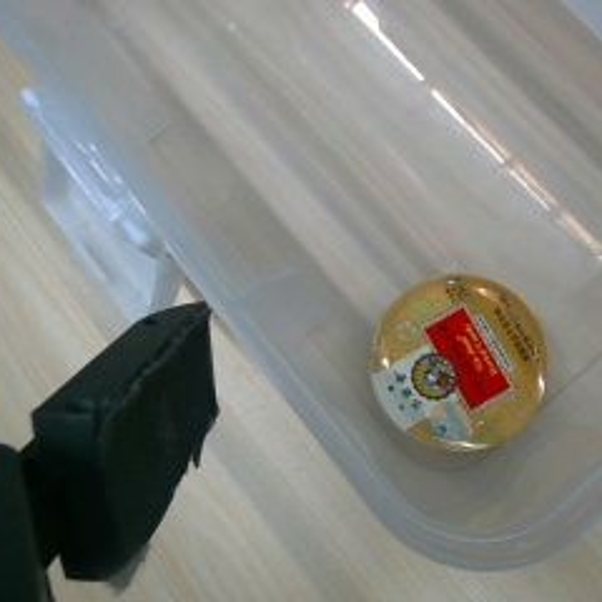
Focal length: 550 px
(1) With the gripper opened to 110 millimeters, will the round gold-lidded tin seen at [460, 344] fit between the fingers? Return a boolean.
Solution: True
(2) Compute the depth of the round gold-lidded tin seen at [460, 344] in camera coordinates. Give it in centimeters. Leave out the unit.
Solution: 21.2
